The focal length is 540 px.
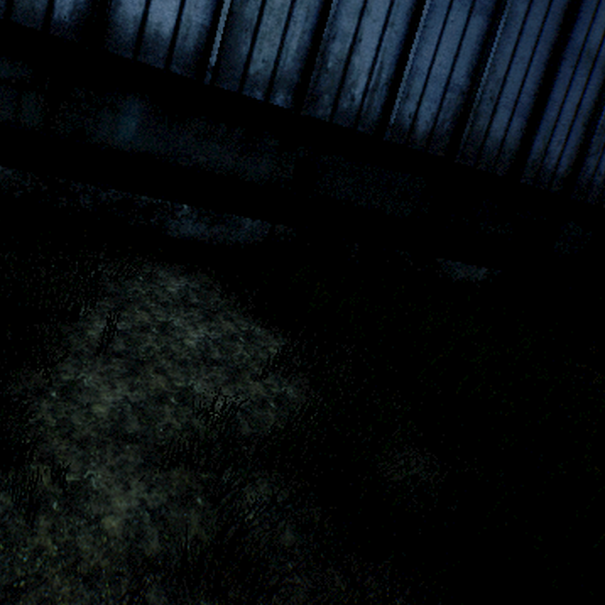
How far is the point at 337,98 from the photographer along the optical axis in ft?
24.4

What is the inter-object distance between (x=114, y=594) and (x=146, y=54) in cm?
546

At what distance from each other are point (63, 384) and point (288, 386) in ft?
7.30

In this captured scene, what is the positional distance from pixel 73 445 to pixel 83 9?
15.4ft

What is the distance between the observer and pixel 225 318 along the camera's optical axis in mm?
6287

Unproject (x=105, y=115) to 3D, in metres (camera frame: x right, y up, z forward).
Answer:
(-2.44, 2.31, 6.20)

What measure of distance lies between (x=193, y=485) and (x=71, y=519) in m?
0.91

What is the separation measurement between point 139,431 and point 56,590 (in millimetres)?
1332

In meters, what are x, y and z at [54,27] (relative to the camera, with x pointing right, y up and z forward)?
(-2.80, 3.10, 5.47)

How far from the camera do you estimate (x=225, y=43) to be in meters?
6.42

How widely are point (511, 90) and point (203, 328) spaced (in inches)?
257

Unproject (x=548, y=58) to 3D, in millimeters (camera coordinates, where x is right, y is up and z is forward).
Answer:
(4035, 4095, 8955)

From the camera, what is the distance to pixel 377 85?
25.1ft

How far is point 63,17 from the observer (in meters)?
5.47

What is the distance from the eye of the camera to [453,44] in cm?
801

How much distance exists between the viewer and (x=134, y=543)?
359cm

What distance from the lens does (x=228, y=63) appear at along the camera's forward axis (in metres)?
6.53

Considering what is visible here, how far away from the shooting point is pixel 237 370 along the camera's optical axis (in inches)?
218
